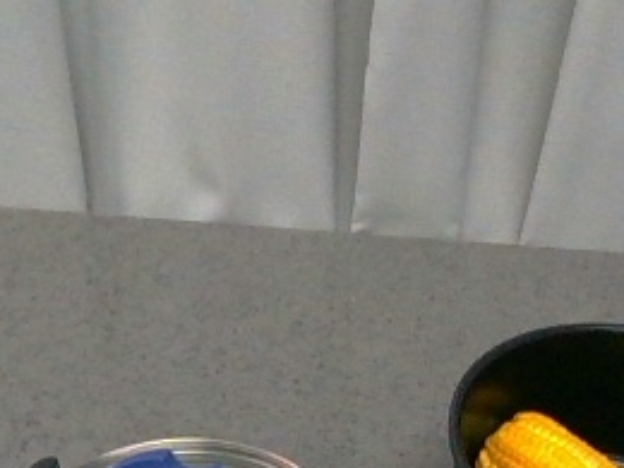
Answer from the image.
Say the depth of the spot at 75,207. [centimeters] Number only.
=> 73.7
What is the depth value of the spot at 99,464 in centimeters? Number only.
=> 49.1
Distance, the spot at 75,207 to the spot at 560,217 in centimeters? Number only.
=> 36.1
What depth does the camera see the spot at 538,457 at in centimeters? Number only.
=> 41.5
